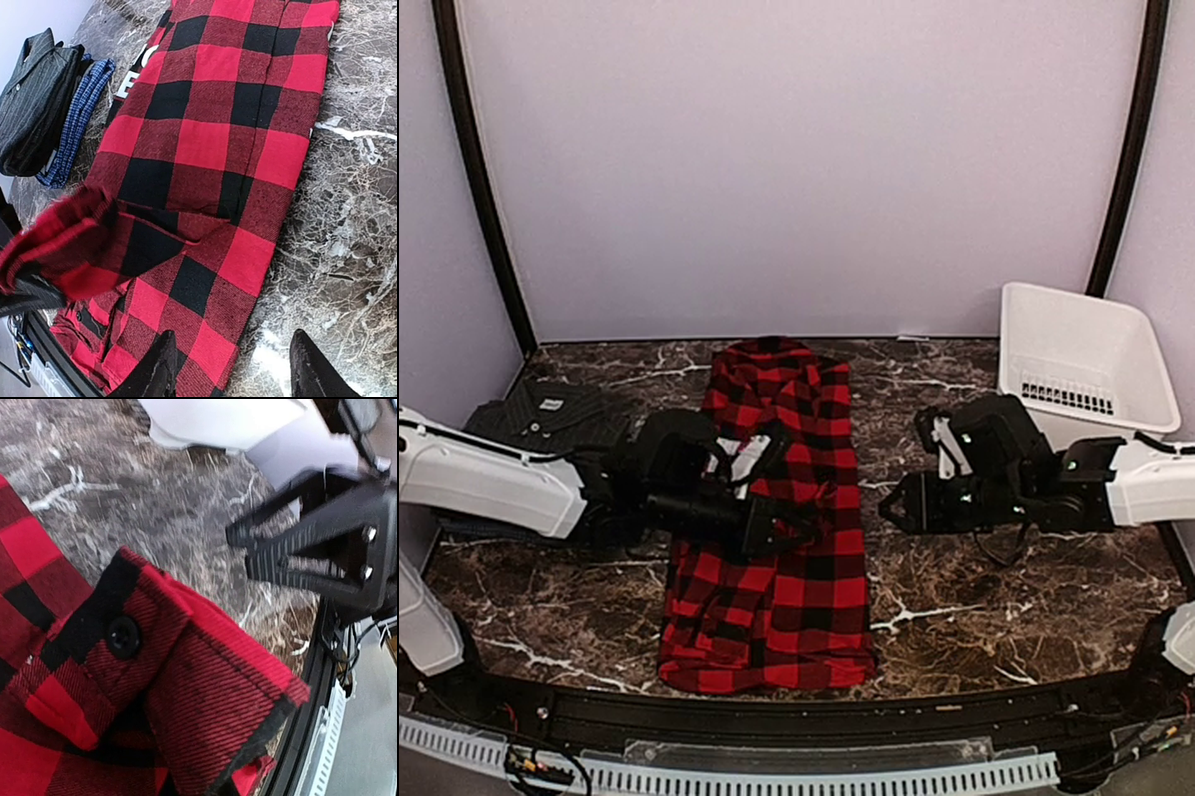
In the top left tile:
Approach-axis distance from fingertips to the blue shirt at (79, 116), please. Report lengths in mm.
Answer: Roughly 319 mm.
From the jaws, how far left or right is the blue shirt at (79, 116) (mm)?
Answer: Probably 227 mm left.
